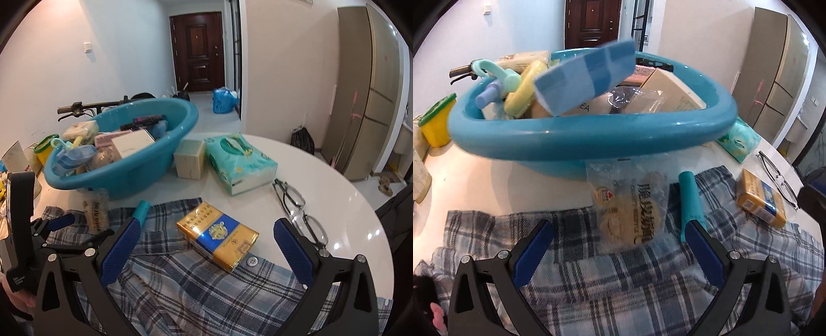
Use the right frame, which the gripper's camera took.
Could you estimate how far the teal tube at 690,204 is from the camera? It's 0.127 meters away.
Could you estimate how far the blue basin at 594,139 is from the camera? It's 0.052 meters away.
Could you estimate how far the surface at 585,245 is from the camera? It's 0.113 meters away.
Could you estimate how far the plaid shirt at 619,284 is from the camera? It's 0.096 meters away.
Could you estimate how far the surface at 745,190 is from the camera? It's 0.129 meters away.
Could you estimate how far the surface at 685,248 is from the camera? It's 0.114 meters away.
